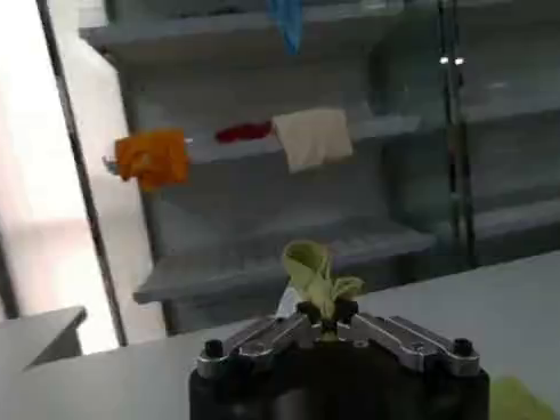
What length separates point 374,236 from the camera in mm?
1245

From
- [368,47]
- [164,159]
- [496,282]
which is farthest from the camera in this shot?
[368,47]

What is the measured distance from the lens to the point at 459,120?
0.974 meters

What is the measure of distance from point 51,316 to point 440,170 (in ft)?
3.350

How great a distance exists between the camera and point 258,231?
1452 millimetres

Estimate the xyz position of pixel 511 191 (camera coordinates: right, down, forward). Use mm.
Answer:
(992, -81, 1551)

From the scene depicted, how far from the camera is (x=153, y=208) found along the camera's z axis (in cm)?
140.0

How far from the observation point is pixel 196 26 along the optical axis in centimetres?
104.9

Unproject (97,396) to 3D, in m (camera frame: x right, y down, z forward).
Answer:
(-0.228, 0.233, 0.480)

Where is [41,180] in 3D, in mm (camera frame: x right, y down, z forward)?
(-966, -118, 1573)

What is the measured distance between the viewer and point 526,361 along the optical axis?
0.406m

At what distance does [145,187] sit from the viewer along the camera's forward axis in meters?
1.033

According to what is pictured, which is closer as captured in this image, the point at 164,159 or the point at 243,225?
the point at 164,159

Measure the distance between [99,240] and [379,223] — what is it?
0.928m

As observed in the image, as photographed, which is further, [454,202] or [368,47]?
[368,47]

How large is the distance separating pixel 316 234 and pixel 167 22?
80.9cm

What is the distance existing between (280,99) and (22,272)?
4.259 feet

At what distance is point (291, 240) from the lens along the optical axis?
1.340 meters

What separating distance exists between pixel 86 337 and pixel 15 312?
12.23 inches

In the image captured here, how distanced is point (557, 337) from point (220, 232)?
114.5cm

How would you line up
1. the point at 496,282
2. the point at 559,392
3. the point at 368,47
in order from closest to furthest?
the point at 559,392
the point at 496,282
the point at 368,47

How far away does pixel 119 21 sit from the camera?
4.502ft
